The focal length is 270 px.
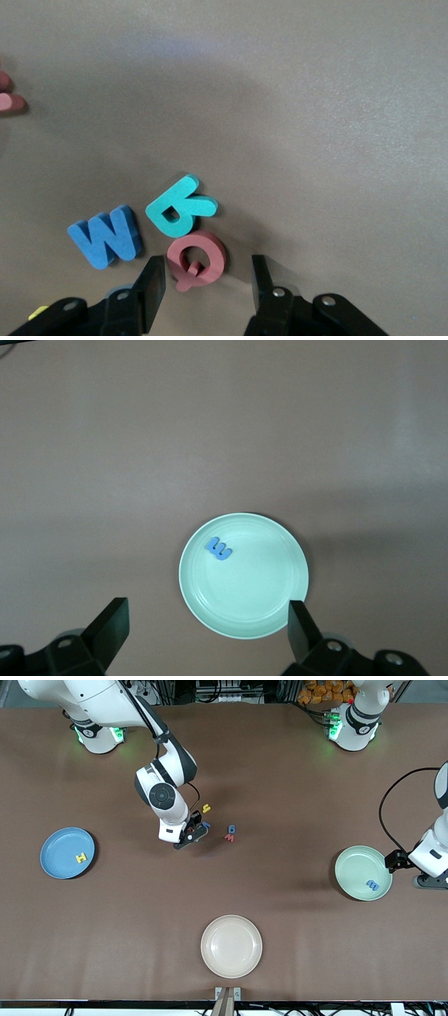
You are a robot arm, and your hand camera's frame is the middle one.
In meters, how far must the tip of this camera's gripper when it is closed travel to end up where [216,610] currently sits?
0.301

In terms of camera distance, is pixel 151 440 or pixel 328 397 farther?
pixel 151 440

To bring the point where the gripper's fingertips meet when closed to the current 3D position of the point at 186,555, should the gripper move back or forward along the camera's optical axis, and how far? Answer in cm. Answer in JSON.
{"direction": "forward", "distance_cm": 26.9}

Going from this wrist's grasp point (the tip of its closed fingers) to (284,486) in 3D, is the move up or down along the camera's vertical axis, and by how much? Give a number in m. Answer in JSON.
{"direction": "up", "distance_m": 0.102}

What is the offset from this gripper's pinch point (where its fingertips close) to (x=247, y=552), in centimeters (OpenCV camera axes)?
(4.6, 0.6, 27.4)

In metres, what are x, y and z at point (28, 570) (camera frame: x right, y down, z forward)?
(-0.361, 0.109, 0.490)

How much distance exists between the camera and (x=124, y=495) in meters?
0.461

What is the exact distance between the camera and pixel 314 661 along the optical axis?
94 mm

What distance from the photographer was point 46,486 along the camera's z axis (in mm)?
476

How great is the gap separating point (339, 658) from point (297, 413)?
38.8 centimetres

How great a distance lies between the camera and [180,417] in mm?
441

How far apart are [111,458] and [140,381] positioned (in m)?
0.136

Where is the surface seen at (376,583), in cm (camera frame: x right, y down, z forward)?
(23.5, 11.4, 42.2)

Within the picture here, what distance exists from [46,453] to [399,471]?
58.4 centimetres

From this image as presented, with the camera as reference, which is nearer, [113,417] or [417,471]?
[417,471]

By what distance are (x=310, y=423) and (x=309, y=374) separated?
0.076 m

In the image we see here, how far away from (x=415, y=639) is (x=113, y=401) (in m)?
0.623

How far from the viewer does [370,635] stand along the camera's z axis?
0.429 m

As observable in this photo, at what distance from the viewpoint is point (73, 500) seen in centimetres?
47.2

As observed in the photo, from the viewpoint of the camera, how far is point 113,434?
45.6 cm

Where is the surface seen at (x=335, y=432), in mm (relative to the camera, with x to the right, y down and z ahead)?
(168, -121, 415)

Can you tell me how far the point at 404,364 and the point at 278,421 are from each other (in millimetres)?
199

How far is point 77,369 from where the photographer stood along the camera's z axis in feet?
1.498

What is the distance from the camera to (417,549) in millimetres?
412
